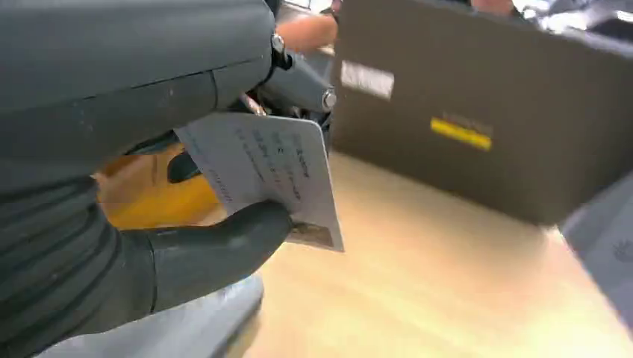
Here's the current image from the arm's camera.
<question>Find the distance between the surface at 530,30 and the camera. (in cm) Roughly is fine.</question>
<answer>27</answer>
